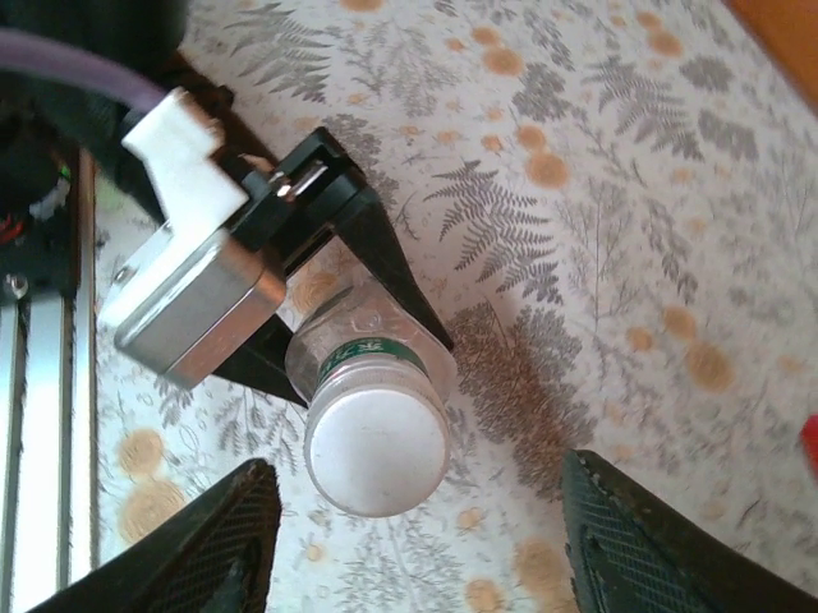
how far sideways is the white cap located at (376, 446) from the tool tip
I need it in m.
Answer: Best guess: 0.011m to the left.
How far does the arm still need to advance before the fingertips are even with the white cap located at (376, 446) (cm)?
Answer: Estimated 2.7cm.
